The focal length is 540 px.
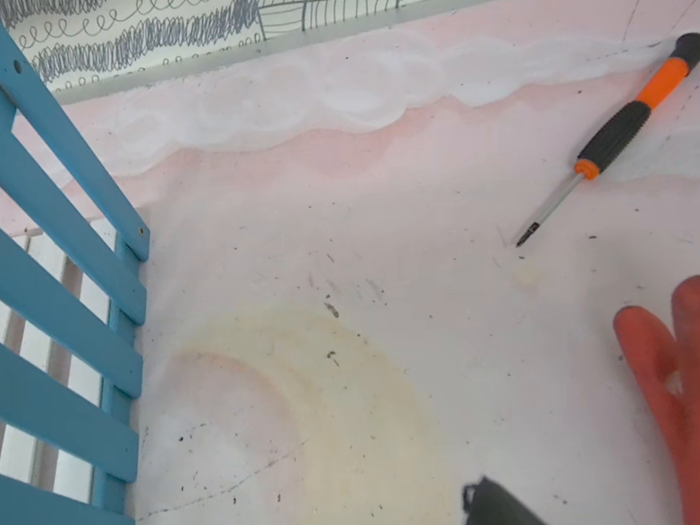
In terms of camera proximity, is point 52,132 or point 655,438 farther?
point 655,438

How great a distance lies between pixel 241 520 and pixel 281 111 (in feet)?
0.733

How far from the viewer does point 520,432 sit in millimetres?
253

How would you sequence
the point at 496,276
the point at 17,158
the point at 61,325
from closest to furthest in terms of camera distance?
the point at 17,158 → the point at 61,325 → the point at 496,276

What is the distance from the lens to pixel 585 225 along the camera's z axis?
0.966 feet

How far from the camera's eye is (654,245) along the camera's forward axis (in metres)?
0.287

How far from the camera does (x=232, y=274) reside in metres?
0.294

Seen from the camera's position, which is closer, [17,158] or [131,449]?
[17,158]

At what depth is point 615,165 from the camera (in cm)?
30.8

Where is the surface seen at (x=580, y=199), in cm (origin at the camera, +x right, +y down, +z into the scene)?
(10.5, -3.1, 30.1)

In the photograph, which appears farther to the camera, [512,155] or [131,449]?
[512,155]

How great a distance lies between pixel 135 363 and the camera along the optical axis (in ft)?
0.853

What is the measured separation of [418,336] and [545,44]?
0.188m

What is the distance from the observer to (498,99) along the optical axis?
334 mm

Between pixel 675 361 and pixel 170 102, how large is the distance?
11.79 inches

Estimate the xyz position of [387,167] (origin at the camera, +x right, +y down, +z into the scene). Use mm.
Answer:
(18, -51, 319)

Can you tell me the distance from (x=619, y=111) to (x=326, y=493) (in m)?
0.225

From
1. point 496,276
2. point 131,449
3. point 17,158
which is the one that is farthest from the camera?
point 496,276

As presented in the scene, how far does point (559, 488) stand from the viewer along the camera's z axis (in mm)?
244

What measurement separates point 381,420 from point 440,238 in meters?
0.091

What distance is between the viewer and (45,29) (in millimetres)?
349

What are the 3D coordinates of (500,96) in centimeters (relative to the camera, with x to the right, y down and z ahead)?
(8.0, -9.0, 33.5)

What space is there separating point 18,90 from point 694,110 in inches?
12.67
